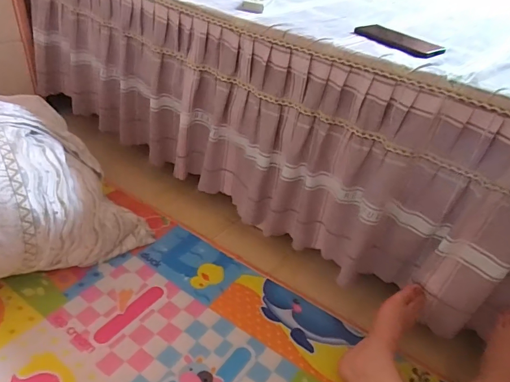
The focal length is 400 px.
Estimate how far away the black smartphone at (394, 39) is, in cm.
74.2
